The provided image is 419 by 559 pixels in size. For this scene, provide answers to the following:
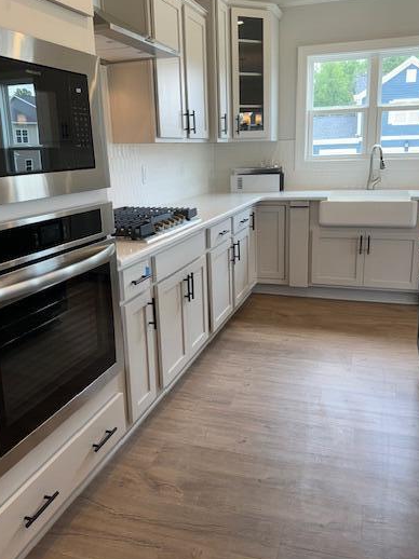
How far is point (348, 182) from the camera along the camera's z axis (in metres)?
4.47

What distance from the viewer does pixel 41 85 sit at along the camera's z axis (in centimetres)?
143

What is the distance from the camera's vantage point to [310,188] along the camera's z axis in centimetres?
458

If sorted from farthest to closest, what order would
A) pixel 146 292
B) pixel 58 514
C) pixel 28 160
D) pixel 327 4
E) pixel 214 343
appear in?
pixel 327 4, pixel 214 343, pixel 146 292, pixel 58 514, pixel 28 160

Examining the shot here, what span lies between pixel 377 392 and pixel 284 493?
99 cm

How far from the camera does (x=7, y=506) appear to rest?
1.43m

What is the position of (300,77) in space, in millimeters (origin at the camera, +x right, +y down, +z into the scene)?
(844, -1874, 4376)

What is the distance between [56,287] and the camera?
1.56 m

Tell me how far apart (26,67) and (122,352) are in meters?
1.14

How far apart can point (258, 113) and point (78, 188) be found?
2.97 meters

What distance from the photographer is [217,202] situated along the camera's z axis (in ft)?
12.4

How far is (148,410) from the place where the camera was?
2.39 meters

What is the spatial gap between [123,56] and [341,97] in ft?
8.33

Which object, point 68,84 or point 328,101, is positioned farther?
point 328,101

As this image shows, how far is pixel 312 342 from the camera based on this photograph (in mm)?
3343

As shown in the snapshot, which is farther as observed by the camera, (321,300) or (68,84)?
(321,300)

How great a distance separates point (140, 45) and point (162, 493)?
2.01 metres

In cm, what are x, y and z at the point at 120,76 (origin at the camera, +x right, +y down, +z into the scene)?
(-53, -121, 281)

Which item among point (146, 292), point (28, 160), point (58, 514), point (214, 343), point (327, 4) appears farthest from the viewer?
point (327, 4)

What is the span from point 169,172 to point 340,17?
2143 millimetres

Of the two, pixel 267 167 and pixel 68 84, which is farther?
pixel 267 167

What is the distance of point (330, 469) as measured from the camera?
2.06 metres

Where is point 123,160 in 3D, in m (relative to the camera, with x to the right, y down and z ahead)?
(-0.55, -0.76, 3.03)
